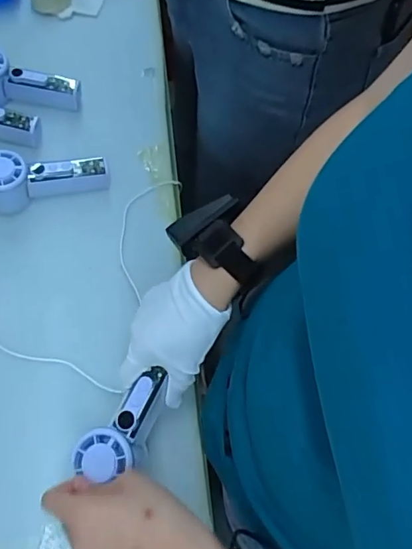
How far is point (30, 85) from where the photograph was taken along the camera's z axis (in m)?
0.610

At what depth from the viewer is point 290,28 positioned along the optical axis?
17.75 inches

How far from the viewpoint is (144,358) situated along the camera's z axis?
42.5 cm

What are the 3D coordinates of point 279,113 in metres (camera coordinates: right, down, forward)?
(0.078, -0.177, 0.524)

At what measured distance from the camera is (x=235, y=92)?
1.750ft

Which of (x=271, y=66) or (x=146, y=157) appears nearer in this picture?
(x=271, y=66)

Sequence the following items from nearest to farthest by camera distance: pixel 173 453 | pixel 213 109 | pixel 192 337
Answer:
1. pixel 192 337
2. pixel 173 453
3. pixel 213 109

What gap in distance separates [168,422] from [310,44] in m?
0.391

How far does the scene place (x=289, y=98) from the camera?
0.511m

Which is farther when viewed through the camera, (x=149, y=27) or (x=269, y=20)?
(x=149, y=27)

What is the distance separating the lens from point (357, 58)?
491 mm

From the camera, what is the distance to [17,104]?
2.087 feet

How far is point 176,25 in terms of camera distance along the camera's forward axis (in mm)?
590

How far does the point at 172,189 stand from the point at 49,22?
0.387 metres

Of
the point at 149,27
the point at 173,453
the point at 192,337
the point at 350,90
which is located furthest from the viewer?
the point at 149,27

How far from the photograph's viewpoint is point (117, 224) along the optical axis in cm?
59.5

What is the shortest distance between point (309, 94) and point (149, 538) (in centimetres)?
43.5

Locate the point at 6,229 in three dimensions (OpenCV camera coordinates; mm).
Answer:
(-246, -55, 559)

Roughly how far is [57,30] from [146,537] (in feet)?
2.433

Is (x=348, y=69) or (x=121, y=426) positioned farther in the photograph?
(x=348, y=69)

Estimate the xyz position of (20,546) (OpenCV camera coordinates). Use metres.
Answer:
(-0.169, 0.246, 0.427)

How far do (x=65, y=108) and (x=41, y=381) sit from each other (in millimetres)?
381

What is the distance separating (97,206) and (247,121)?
210mm
